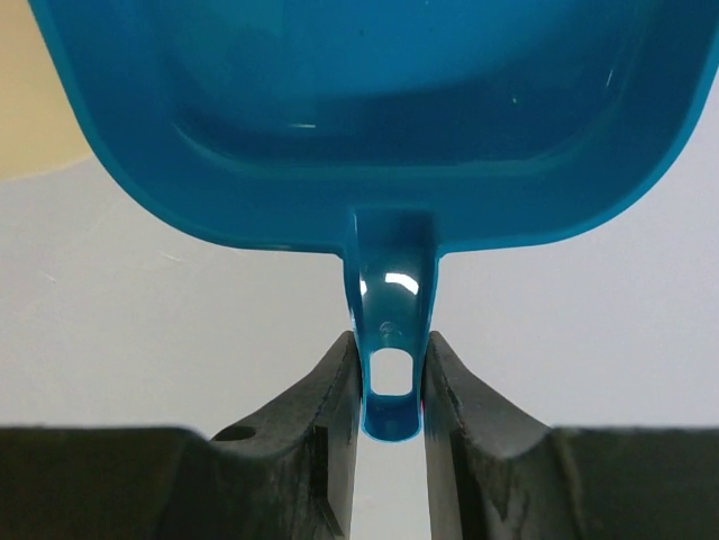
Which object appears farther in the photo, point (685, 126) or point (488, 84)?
point (488, 84)

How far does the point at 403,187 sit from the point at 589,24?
52 millimetres

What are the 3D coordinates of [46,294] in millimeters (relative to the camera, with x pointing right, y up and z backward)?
(-154, -12, -250)

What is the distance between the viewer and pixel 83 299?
25.0 cm

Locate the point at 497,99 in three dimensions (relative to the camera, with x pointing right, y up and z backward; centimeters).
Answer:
(3.1, 3.8, -10.6)

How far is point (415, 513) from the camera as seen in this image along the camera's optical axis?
0.845 ft

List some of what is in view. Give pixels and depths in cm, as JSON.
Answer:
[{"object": "dustpan", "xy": [384, 113], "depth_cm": 11.1}]

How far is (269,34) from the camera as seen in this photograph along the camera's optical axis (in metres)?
0.105

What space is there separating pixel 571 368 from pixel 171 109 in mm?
234

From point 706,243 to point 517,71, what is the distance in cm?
20.6

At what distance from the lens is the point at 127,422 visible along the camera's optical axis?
24.9 centimetres

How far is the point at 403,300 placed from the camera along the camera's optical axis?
114 mm

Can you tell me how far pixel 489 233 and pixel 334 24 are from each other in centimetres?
5.6

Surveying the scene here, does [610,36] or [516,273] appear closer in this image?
[610,36]

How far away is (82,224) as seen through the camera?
251 mm

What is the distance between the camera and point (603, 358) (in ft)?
0.846

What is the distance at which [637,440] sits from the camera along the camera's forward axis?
3.1cm

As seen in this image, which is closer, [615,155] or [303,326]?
[615,155]
